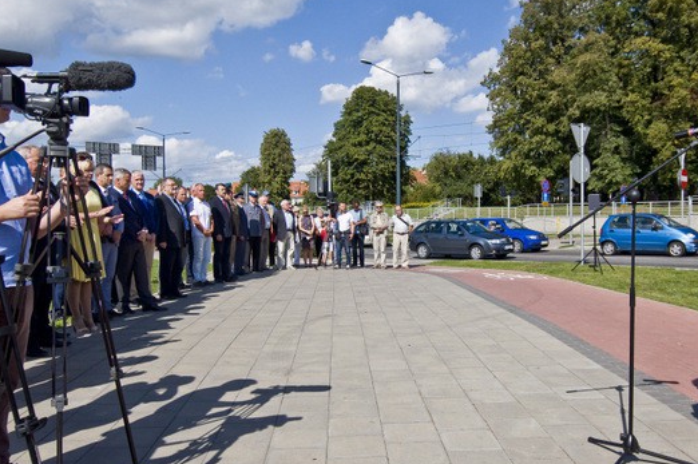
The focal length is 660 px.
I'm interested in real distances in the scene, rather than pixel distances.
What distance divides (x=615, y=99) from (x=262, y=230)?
1192 inches

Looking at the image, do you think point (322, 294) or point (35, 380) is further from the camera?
point (322, 294)

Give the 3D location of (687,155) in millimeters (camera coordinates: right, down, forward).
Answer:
(20736, -4669, 38476)

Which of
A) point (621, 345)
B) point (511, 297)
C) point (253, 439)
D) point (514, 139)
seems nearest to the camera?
point (253, 439)

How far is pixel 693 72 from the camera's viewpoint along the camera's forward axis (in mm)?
36519

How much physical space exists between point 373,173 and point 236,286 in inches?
2022

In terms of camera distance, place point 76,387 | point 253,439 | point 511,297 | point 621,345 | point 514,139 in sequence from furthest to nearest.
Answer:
point 514,139, point 511,297, point 621,345, point 76,387, point 253,439

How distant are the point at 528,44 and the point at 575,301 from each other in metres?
37.9

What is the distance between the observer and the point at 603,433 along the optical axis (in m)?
4.48

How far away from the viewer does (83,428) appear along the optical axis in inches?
193

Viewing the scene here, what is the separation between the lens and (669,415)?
4862 millimetres

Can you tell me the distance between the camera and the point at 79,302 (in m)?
8.50

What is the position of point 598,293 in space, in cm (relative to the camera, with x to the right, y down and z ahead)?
(475, 117, 1212)

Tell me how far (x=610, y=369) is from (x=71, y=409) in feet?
15.8

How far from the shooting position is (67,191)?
362 centimetres

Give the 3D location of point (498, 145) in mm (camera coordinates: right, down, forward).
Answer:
(11004, -6398, 47548)

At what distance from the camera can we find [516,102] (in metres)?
45.7

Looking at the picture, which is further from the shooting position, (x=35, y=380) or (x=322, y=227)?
(x=322, y=227)

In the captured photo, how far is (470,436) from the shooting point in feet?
14.8

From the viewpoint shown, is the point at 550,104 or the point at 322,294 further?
the point at 550,104

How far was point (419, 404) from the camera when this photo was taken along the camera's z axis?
527 cm

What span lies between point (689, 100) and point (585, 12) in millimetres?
11236

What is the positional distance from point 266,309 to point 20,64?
26.9 ft
